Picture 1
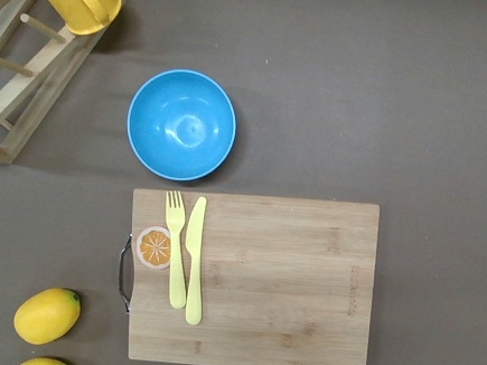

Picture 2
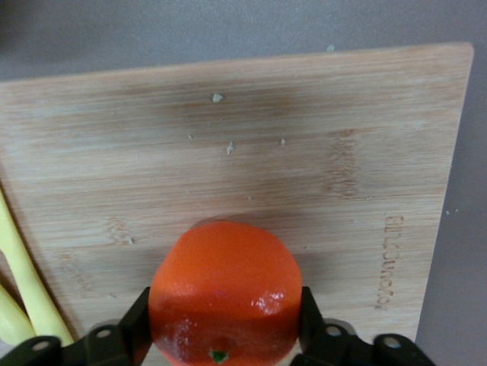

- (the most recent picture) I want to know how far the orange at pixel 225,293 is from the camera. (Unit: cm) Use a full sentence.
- The camera is separated from the orange at pixel 225,293 by 11.7 cm.
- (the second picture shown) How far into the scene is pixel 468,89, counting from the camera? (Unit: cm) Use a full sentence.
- The range from the camera to pixel 468,89 is 14.4 cm.
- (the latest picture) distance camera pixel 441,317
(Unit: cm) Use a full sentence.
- The camera sees pixel 441,317 at a depth of 20.3 cm.
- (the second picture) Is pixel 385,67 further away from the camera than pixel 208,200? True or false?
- false
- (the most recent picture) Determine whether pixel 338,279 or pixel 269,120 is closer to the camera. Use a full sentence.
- Between pixel 338,279 and pixel 269,120, the one closer to the camera is pixel 269,120.
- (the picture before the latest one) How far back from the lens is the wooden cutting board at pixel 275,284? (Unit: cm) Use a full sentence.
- As far as I can tell, the wooden cutting board at pixel 275,284 is 57.1 cm from the camera.
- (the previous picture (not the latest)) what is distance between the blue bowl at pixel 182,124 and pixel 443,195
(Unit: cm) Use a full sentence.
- Taking depth into account, the blue bowl at pixel 182,124 and pixel 443,195 are 35.8 cm apart.
